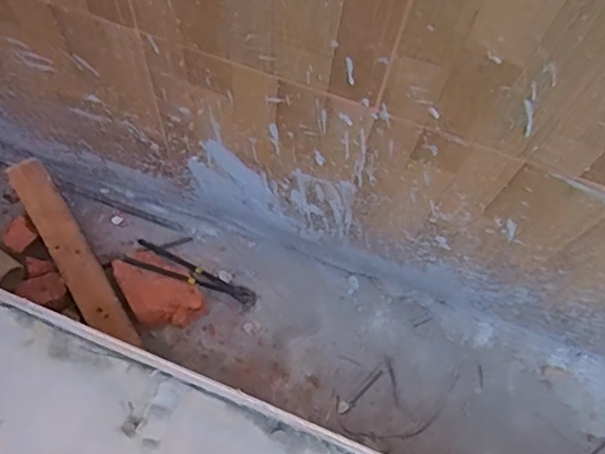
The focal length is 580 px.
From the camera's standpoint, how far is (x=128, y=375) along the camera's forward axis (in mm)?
792

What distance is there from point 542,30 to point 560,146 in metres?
0.131

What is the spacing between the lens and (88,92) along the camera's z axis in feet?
2.364

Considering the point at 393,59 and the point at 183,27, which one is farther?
the point at 183,27

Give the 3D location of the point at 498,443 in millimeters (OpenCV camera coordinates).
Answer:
(300, 331, 886)

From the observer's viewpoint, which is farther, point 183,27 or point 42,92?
point 42,92

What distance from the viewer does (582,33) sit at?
406mm

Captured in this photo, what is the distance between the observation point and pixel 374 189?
0.691 m

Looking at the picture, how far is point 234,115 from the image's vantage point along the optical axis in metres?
0.652

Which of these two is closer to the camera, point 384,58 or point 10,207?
point 384,58

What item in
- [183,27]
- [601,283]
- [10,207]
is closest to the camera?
[183,27]

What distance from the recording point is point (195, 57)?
0.587m

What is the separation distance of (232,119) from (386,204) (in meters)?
0.213

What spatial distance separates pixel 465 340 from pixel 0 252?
2.479 feet

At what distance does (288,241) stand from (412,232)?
0.885 ft

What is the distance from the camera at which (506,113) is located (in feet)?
1.637

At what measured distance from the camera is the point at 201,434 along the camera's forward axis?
77.7 centimetres

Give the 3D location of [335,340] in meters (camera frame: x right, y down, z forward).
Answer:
(0.053, 0.185, 0.944)

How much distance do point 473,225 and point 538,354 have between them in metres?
0.383

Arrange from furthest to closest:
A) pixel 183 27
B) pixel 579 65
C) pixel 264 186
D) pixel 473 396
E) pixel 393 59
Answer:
pixel 473 396 → pixel 264 186 → pixel 183 27 → pixel 393 59 → pixel 579 65

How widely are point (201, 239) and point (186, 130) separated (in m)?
0.318

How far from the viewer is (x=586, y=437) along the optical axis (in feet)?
2.952

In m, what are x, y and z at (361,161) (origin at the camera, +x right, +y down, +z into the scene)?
(0.066, -0.073, 0.646)
